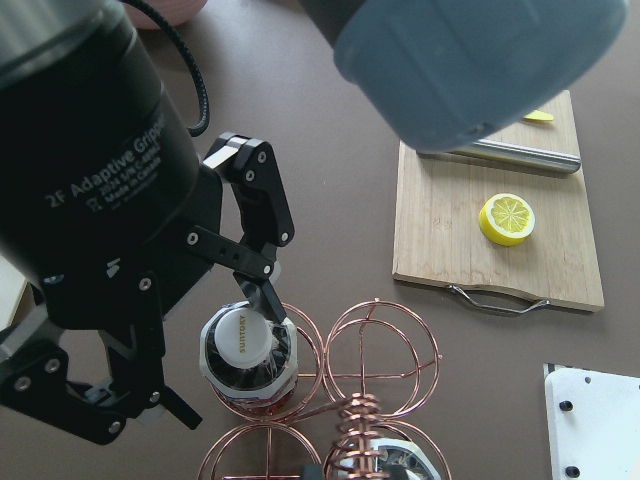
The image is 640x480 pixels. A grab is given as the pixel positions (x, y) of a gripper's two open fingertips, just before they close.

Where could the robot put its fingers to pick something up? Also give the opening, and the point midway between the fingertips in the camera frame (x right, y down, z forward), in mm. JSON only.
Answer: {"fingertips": [[476, 200], [530, 246]], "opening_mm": 81, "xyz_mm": [214, -23, 544]}

